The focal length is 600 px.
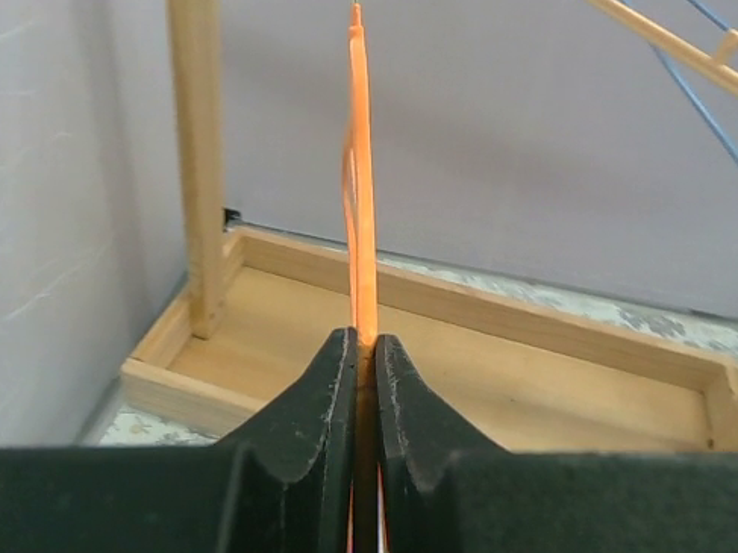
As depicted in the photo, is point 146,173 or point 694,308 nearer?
point 146,173

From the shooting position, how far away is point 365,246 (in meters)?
0.168

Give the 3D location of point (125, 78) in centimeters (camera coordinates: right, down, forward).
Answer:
(-21.2, -17.3, 51.4)

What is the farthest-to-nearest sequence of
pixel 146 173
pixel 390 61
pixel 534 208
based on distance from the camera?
pixel 534 208
pixel 390 61
pixel 146 173

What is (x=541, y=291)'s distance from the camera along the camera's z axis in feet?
2.511

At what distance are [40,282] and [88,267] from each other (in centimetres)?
6.4

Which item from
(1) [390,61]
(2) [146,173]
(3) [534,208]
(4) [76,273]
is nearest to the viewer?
(4) [76,273]

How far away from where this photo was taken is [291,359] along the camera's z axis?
24.03 inches

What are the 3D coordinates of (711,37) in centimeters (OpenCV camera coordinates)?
(34.5, -24.1, 58.9)

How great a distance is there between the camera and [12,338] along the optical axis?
0.441 meters

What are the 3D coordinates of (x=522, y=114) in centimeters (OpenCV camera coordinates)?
(17.3, -18.2, 66.7)

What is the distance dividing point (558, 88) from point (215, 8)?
0.380 metres

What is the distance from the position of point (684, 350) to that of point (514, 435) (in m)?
0.214

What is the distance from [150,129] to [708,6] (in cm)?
55.9

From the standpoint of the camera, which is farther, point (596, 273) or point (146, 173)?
point (596, 273)

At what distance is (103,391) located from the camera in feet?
1.953

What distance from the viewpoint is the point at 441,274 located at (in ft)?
2.534

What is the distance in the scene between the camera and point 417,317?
67.6cm

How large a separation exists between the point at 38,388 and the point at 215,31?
0.320 metres

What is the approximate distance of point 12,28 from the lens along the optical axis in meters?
0.375

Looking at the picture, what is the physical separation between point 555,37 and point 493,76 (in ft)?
0.242

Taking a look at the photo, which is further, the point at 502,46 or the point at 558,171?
the point at 558,171

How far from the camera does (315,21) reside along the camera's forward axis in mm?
638
